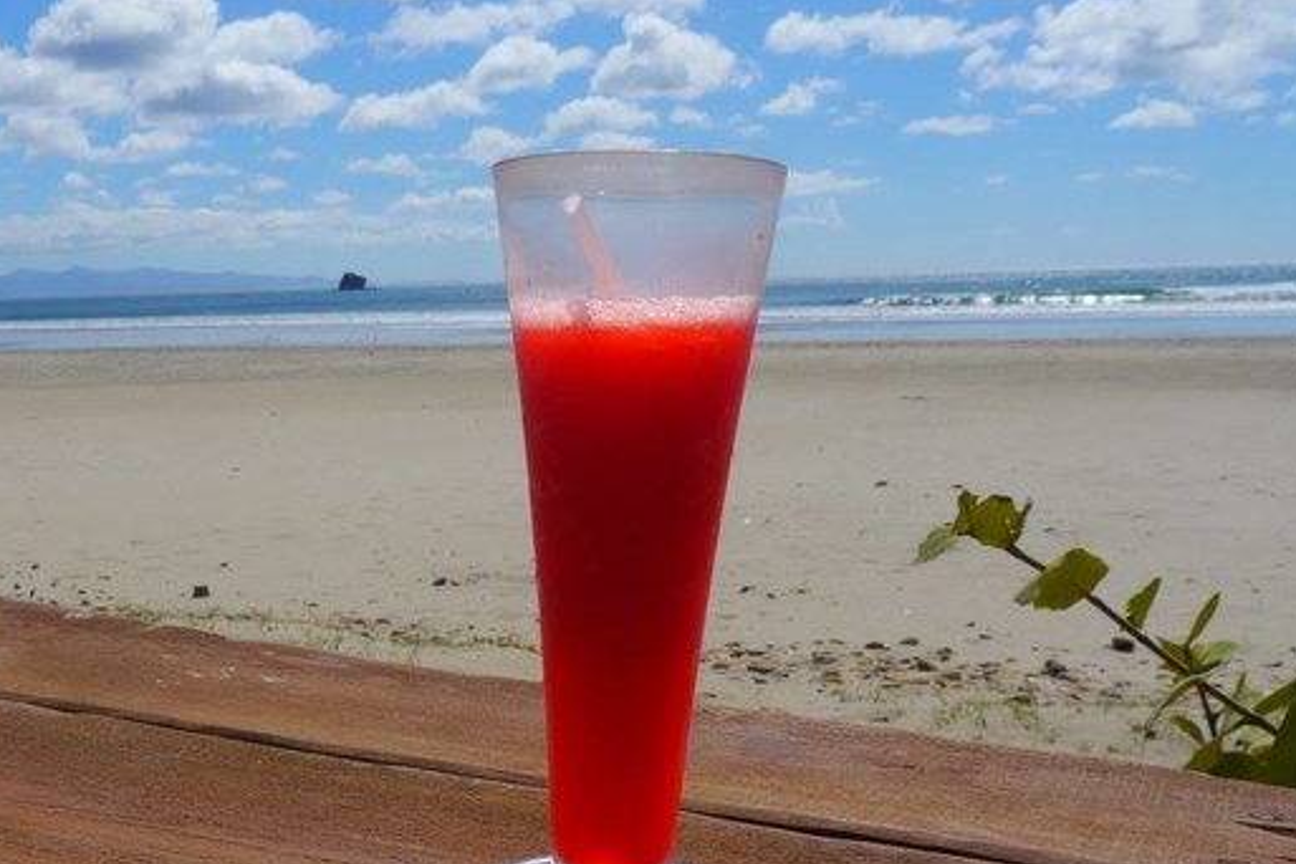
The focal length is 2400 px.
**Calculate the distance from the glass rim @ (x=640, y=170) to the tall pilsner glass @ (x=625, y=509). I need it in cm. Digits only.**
9.1

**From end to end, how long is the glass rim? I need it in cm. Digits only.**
7.6

